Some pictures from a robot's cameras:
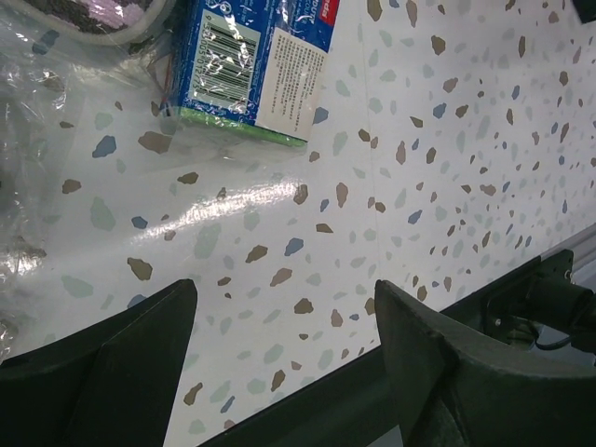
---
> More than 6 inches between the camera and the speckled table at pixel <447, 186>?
yes
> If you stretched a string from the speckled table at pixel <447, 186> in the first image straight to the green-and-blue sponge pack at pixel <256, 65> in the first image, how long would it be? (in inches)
10.2 inches
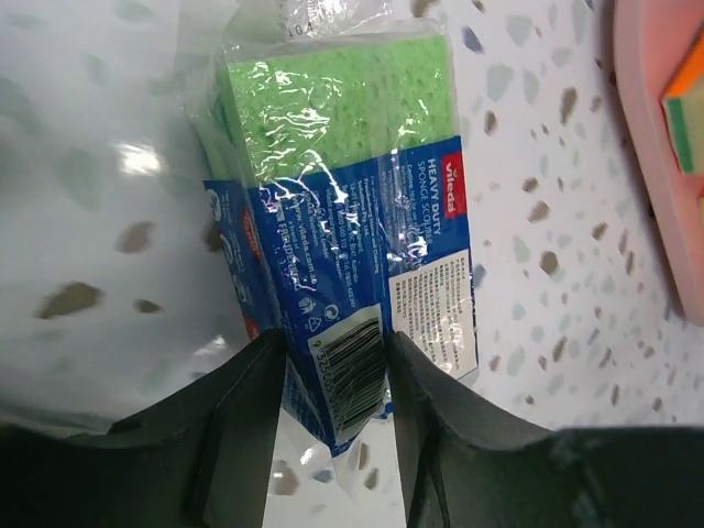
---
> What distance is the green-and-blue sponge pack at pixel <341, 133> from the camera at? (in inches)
4.7 inches
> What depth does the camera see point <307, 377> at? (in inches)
5.2 inches
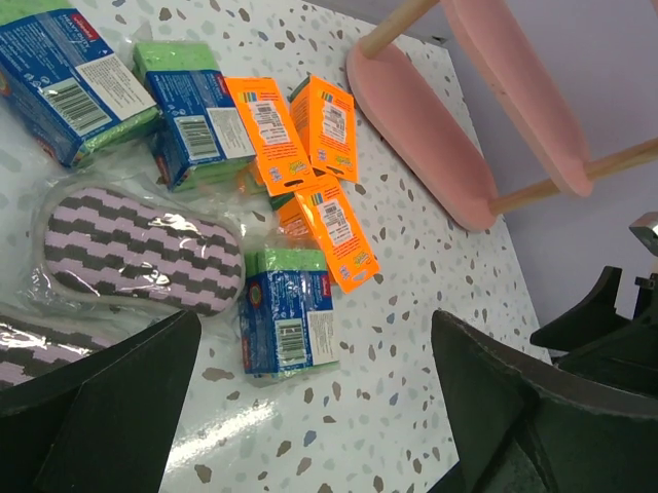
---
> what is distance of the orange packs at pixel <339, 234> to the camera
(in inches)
17.8 inches
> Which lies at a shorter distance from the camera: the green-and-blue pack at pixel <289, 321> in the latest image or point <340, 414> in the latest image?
the green-and-blue pack at pixel <289, 321> in the latest image
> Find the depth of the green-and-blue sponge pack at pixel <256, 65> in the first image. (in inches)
7.0 inches
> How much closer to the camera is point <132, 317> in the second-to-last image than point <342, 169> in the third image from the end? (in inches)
5.7 inches
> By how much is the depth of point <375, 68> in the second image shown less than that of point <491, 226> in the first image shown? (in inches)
11.9 inches
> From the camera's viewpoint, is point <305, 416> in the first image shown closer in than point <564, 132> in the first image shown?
yes
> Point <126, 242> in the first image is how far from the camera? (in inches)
9.0 inches
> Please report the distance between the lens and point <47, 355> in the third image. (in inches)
9.8 inches
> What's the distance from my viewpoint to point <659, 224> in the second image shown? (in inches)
13.3 inches
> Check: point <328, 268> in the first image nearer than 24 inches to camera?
yes
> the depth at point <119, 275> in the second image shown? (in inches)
5.9 inches
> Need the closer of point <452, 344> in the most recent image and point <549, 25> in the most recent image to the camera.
point <452, 344> in the most recent image
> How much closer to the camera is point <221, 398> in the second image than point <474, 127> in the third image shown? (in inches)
31.1 inches
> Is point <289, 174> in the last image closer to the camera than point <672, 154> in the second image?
no
